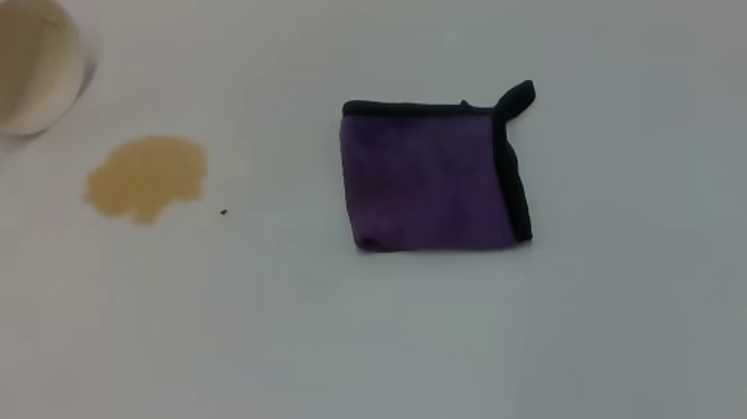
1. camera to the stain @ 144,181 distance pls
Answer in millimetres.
I'd estimate 605 mm.
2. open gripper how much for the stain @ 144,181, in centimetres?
I'd say 7.5 cm.
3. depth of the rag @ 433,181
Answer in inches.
That's 23.4 in.
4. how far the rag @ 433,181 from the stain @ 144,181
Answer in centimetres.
Straight line: 18.6 cm.
